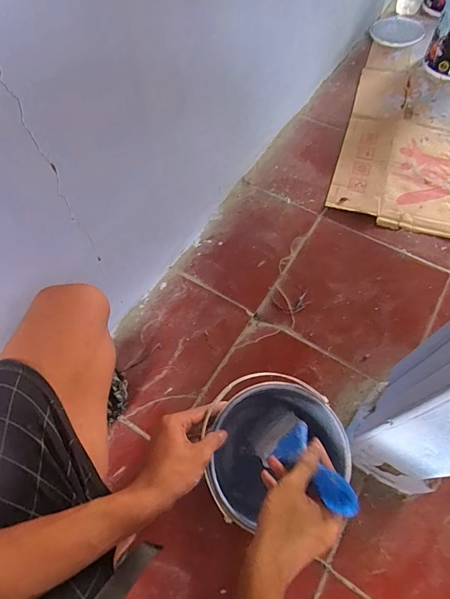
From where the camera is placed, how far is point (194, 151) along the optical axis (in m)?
0.770

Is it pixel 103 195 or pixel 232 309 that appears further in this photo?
pixel 232 309

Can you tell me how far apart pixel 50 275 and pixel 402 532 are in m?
0.675

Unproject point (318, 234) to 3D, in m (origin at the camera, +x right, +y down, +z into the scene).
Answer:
(0.228, -0.159, 0.900)

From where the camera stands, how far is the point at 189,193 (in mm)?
806

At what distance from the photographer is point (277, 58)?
832 millimetres

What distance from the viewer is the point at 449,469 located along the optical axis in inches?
17.22

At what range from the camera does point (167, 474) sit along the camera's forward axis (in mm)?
383

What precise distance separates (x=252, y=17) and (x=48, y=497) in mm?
821

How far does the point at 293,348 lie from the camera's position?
0.746 meters

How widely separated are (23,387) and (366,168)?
3.179 feet

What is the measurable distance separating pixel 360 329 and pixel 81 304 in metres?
0.558

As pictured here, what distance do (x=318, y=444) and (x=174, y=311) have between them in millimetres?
452

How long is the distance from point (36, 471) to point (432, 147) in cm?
120.8

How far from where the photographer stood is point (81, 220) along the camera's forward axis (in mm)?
547

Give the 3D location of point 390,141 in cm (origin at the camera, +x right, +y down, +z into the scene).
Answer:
(47.6, -45.4, 105.7)

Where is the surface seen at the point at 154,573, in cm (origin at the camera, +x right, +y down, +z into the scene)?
(-11.0, 42.9, 57.4)

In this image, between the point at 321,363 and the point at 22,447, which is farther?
the point at 321,363

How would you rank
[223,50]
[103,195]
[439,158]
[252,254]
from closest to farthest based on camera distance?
[103,195], [223,50], [252,254], [439,158]

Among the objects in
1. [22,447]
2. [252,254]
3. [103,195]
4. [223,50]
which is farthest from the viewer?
[252,254]

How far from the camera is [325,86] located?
1.231m

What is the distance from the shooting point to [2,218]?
40.8cm

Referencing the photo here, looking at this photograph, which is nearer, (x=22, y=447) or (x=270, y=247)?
(x=22, y=447)
